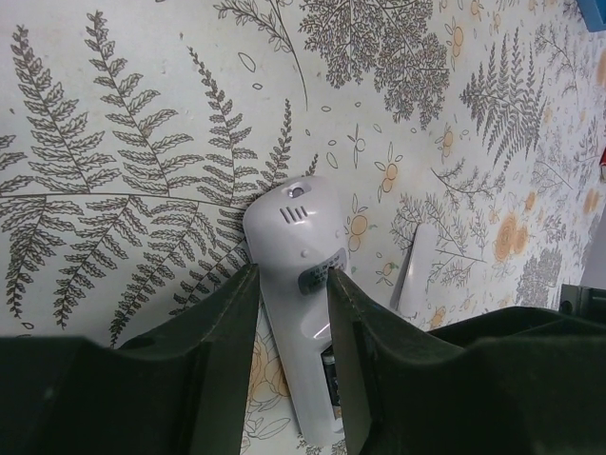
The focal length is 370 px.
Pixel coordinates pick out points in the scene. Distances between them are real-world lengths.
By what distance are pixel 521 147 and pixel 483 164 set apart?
2.81 inches

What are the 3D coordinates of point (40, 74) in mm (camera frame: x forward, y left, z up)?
(97, 70, 41)

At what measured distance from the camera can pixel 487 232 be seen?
313 millimetres

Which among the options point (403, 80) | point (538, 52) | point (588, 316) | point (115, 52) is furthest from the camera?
point (538, 52)

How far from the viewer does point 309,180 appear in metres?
0.154

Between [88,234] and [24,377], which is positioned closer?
[24,377]

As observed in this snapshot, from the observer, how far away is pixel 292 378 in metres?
0.174

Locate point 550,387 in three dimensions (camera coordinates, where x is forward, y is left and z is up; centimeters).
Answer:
(3.2, -2.1, -1.4)

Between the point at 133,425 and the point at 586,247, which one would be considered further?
the point at 586,247

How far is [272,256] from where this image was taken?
5.68 inches

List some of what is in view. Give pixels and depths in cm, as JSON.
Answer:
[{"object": "fern-print tabletop", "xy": [113, 113], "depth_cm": 11.1}]

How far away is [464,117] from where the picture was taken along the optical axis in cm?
24.8

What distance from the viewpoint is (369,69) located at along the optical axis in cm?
17.9

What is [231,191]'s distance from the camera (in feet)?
0.469

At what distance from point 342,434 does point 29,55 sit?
12.5 cm

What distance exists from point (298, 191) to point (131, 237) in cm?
6.3

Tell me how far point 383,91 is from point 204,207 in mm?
112

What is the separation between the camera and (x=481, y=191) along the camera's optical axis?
0.946 ft
